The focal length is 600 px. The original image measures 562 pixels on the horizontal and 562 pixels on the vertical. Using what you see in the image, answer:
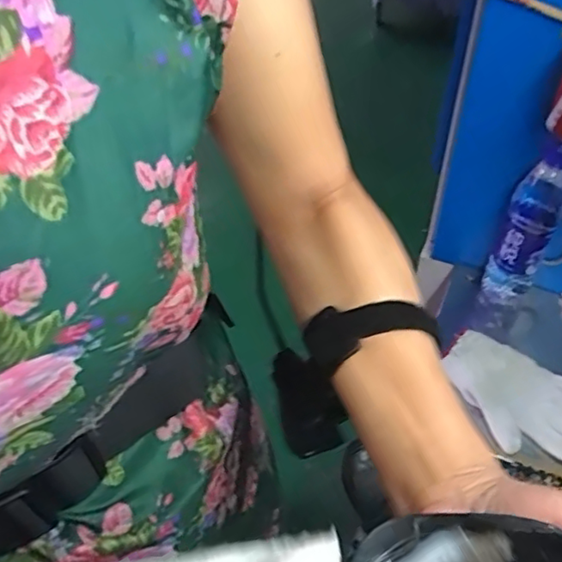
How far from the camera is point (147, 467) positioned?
346 mm

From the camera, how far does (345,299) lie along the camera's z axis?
34.6 cm

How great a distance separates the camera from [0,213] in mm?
181

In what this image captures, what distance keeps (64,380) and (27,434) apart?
0.033 m

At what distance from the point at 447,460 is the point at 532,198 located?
526 millimetres

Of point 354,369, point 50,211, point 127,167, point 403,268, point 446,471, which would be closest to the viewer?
point 50,211

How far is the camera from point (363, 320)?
0.337m

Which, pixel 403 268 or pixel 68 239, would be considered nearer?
pixel 68 239

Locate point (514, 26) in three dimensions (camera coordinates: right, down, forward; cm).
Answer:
(25.4, -27.2, 65.2)

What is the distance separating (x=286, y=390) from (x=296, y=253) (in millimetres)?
88

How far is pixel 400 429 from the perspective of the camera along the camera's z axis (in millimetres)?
293

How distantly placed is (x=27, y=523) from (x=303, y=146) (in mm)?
232

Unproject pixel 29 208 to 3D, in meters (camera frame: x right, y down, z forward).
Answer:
(-0.069, -0.019, 0.187)

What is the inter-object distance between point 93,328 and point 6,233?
0.047 meters

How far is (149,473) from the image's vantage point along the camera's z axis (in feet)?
1.136

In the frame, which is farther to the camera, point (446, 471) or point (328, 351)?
point (328, 351)

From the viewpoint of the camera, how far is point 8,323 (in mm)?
196

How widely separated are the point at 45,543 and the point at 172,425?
0.089 meters

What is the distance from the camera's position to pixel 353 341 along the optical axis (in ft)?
1.095

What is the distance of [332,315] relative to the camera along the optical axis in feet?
1.135

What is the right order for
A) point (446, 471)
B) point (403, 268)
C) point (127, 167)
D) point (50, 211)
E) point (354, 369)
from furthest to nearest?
point (403, 268)
point (354, 369)
point (446, 471)
point (127, 167)
point (50, 211)

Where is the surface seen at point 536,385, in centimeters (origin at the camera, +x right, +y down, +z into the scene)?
(30.6, 12.4, 67.0)

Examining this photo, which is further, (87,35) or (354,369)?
(354,369)
